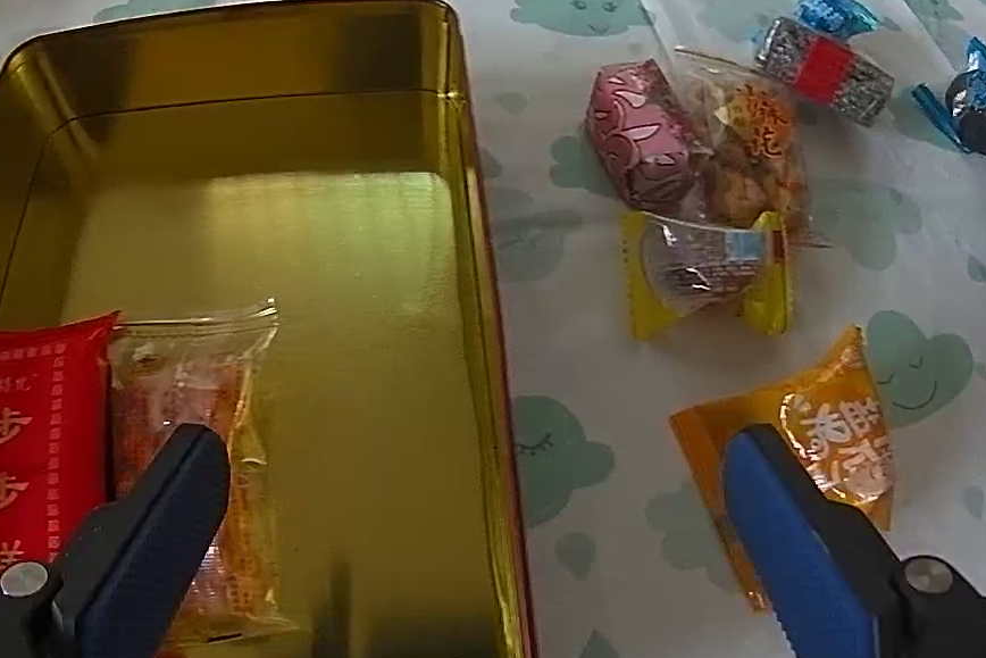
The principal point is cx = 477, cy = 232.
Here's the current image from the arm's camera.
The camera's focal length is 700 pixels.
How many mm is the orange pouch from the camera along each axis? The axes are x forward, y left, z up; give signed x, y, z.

[177, -99, -56]

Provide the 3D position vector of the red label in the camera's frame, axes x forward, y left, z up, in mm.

[266, -147, 74]

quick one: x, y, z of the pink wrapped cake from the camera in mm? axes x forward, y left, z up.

[235, -54, 36]

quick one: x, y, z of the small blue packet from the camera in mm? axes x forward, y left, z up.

[290, -169, 114]

